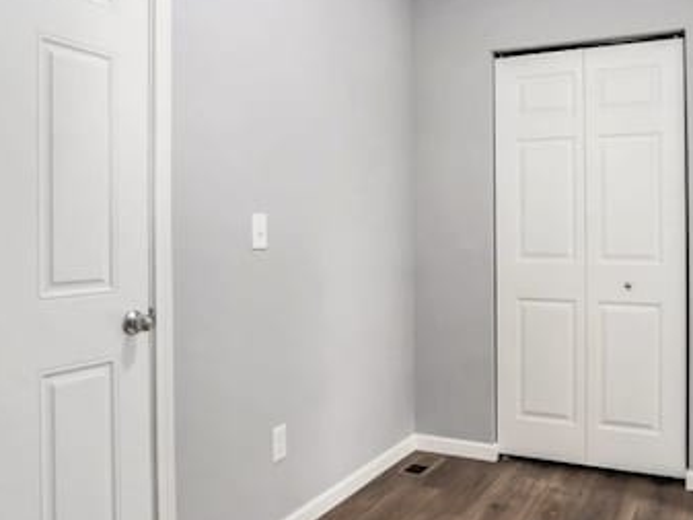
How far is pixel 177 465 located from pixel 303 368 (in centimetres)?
71

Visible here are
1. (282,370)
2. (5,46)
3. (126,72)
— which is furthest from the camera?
(282,370)

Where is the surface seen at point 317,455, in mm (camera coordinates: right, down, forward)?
(-107, 783, 2897)

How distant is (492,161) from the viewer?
344 cm

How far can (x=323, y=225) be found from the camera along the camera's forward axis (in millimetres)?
2919

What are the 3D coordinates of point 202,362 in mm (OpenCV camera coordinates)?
(-445, 319, 2284)

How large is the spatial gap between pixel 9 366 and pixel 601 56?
2712 millimetres

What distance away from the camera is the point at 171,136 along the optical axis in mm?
2129

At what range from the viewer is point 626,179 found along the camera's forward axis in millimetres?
3118

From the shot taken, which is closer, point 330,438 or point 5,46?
point 5,46

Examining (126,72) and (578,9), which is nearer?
(126,72)

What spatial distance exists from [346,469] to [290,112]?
5.06ft

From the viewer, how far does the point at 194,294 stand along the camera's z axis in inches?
88.2

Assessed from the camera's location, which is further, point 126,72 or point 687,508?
point 687,508

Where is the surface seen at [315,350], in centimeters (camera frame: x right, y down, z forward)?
(-12, 36, 288)

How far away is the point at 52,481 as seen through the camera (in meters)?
1.85

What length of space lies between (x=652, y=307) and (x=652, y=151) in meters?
0.71

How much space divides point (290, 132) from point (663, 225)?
1716 mm

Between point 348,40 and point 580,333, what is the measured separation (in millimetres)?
1749

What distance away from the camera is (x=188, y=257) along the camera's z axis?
2213 millimetres

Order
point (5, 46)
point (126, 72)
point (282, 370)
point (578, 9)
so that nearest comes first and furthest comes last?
point (5, 46) < point (126, 72) < point (282, 370) < point (578, 9)

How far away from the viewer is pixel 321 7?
2.88 metres

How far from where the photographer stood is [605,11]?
3.10 metres
